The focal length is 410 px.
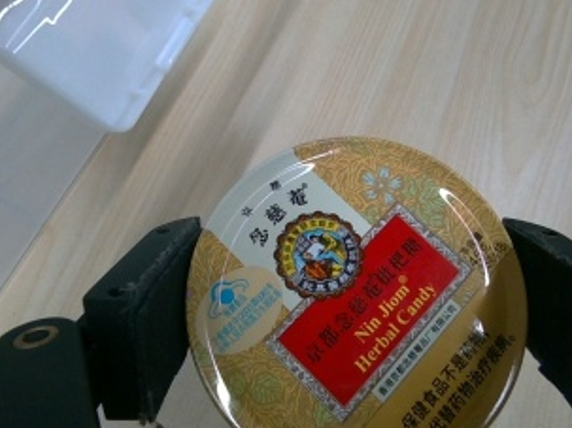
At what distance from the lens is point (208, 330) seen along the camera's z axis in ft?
0.258

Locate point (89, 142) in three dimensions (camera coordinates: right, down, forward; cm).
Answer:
(-8.3, -3.0, 17.9)

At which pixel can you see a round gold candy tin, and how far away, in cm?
[357,263], 7.9 cm

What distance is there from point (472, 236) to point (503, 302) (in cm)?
1.4

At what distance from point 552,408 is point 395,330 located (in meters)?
0.116

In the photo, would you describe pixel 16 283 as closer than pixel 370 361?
No

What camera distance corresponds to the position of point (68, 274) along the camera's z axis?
0.525 feet

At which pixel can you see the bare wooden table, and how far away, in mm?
(516, 95), 192 mm

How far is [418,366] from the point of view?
0.244ft

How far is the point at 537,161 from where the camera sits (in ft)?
0.591

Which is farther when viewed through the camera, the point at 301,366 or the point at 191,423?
the point at 191,423

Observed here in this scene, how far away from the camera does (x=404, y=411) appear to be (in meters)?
0.073

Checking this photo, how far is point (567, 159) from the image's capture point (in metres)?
0.181

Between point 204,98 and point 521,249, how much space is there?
0.484 feet

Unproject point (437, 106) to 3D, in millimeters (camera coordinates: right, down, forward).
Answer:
(72, -51, 189)

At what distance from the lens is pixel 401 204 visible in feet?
0.267

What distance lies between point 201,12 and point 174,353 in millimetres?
109

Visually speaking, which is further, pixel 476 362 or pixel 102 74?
pixel 102 74

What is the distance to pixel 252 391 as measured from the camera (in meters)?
0.075
